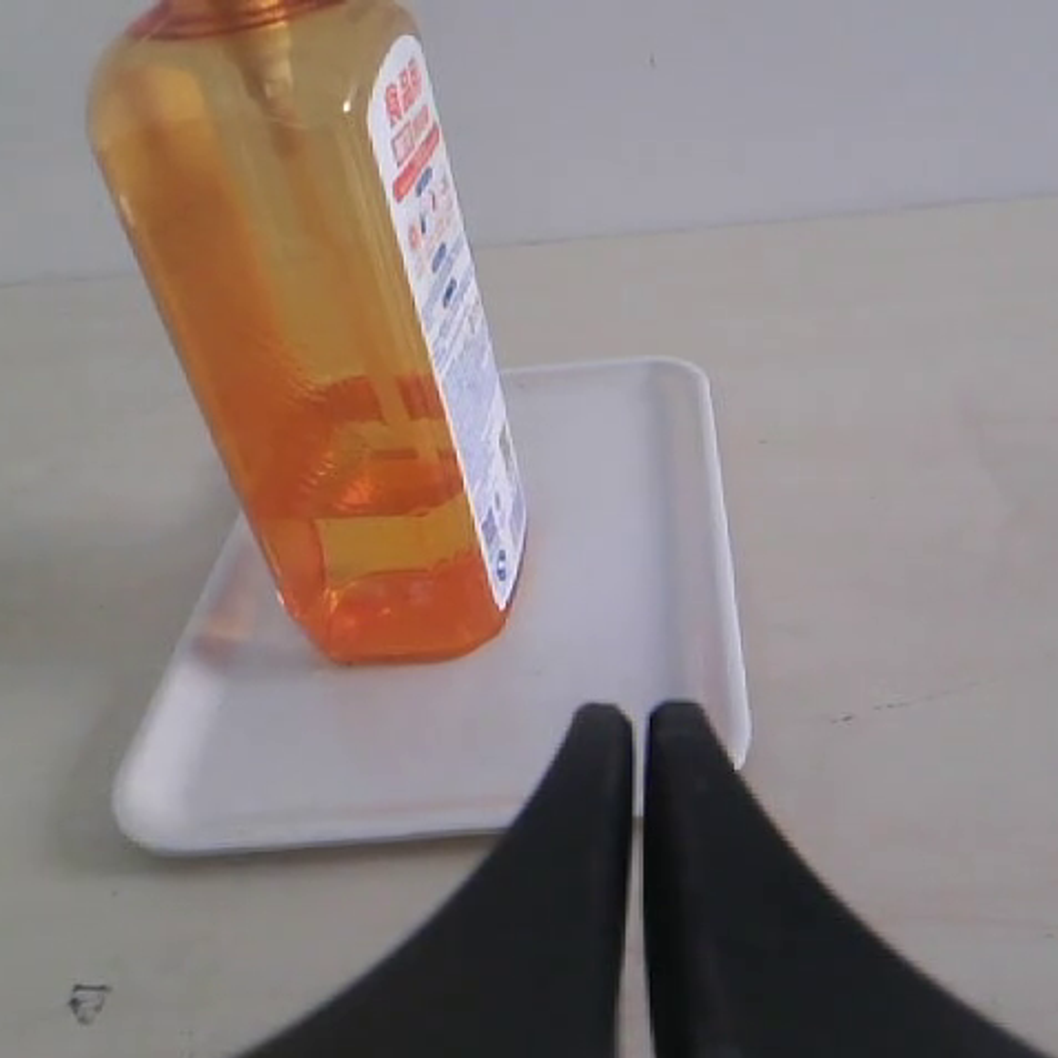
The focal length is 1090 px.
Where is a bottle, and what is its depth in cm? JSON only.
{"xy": [269, 143], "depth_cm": 27.6}
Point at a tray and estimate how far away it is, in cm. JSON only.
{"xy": [269, 748], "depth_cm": 35.5}
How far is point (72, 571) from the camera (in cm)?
44.5
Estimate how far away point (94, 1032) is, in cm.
28.5
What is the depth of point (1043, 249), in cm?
58.5
